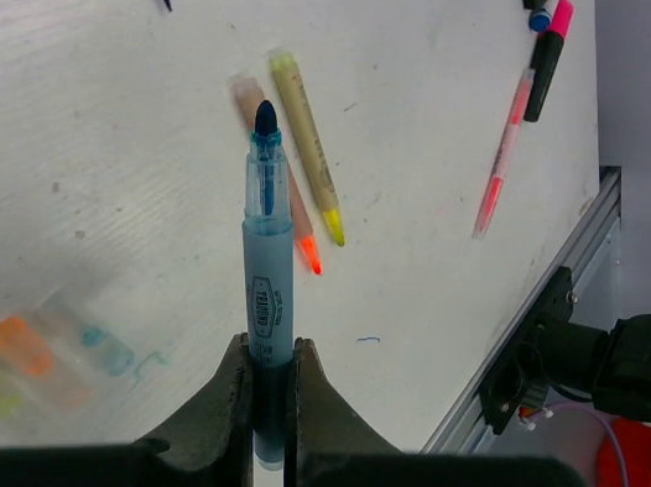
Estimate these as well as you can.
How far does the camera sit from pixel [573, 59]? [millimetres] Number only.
497
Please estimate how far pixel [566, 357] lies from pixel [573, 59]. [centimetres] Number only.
29.7
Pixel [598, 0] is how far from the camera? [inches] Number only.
21.7
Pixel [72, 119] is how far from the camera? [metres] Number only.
0.169
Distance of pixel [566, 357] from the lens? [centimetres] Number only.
44.6
